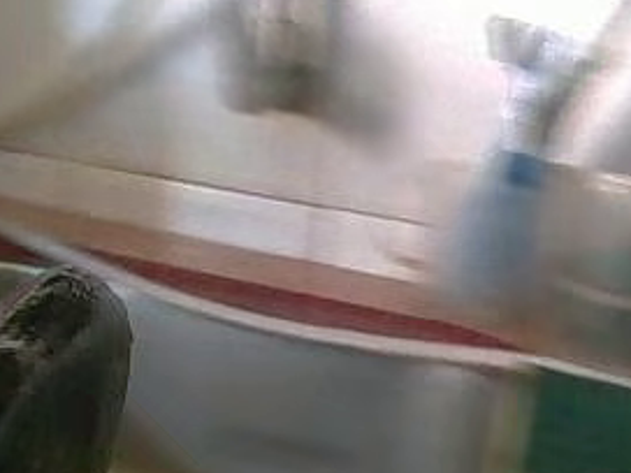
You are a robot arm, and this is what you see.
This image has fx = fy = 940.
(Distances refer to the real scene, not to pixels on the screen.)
Going straight from the spot at pixel (230,409) to the spot at pixel (200,237) covers 0.133 m.
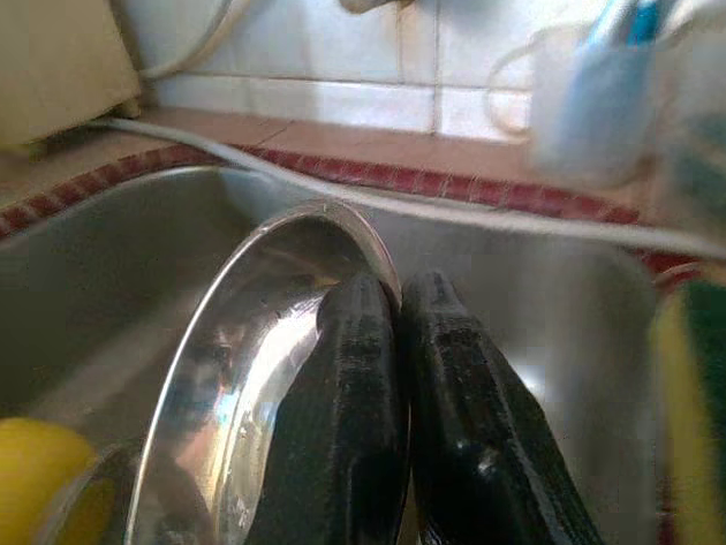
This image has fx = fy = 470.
Going straight from the spot at pixel (539,60) to the spot at pixel (528,15) covers 0.053 m.
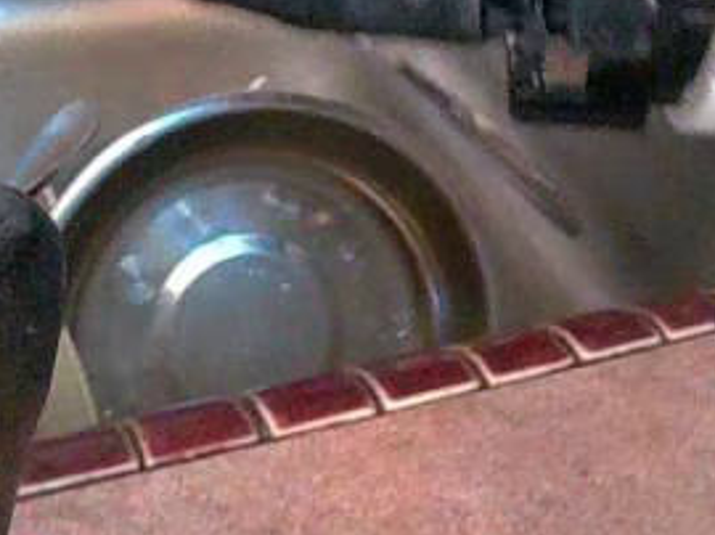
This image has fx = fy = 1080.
Going straight from the spot at pixel (316,112) to the spot at pixel (364,308) covers 0.066 m.
